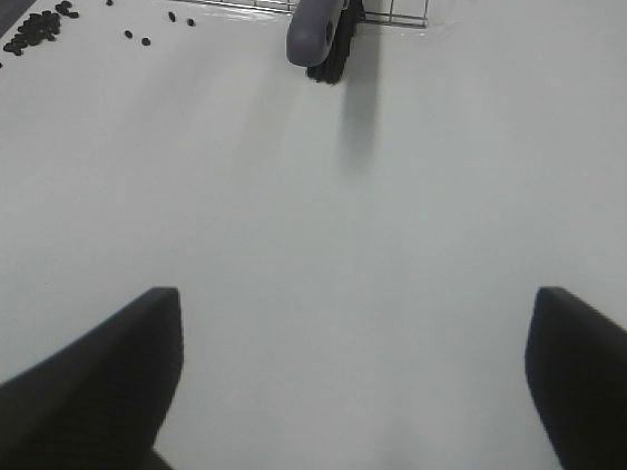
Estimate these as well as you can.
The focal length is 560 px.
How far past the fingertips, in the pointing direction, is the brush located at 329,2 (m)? 0.294
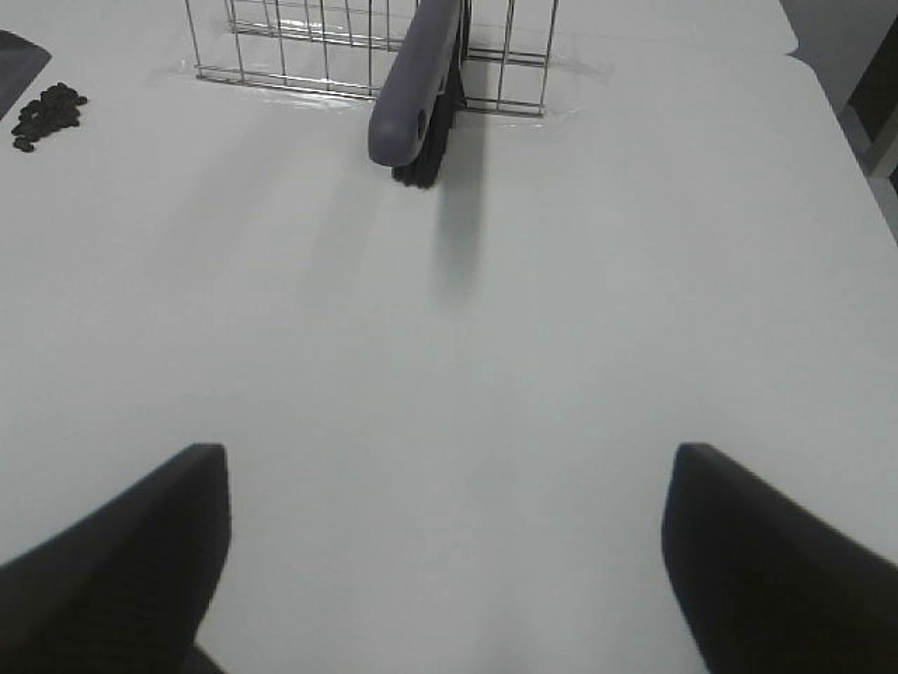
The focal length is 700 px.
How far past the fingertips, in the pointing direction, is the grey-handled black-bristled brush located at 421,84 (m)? 0.295
